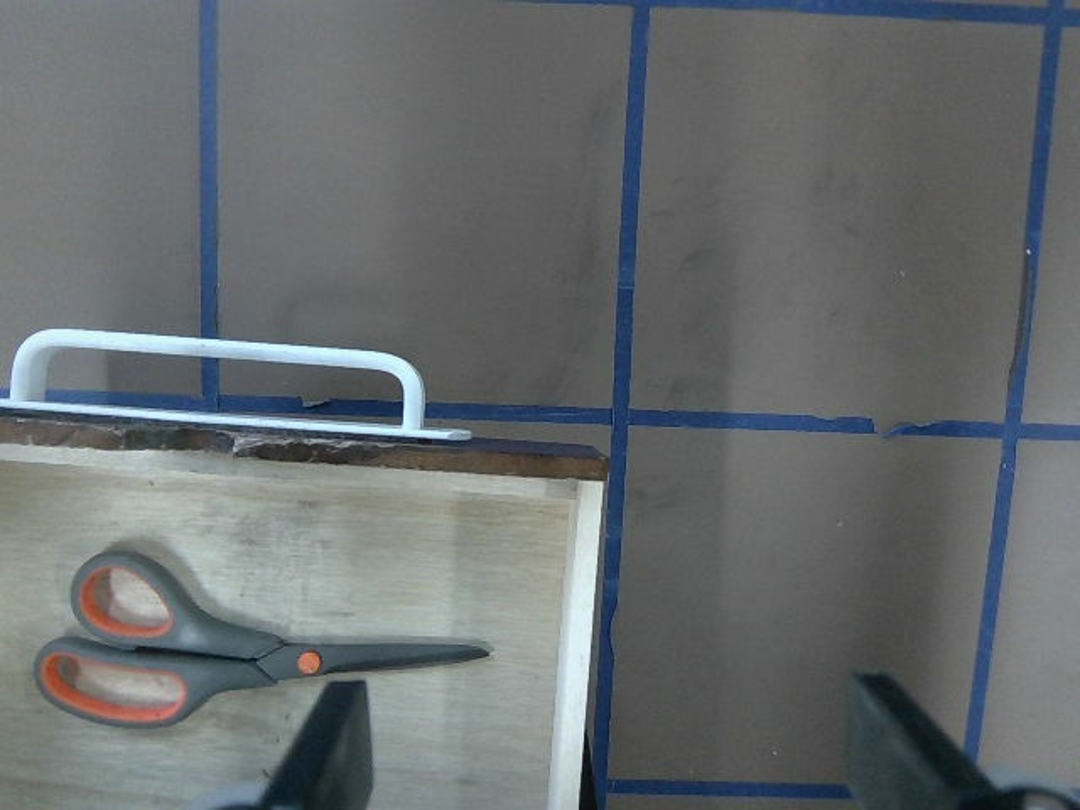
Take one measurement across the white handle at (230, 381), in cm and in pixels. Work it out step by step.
Actual span ≈ 16.7 cm
Endpoints: (13, 366), (424, 396)
Apparent span = √((424 - 13)² + (396 - 366)²) = 412 px
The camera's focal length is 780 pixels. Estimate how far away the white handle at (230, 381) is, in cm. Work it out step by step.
Depth = focal length × actual span / apparent span = 780 × 16.7 / 412 = 31.6 cm
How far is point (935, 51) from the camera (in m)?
0.446
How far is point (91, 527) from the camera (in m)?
0.356
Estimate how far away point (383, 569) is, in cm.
35.9
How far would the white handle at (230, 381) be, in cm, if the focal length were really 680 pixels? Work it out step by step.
Depth = focal length × actual span / apparent span = 680 × 16.7 / 412 = 27.6 cm
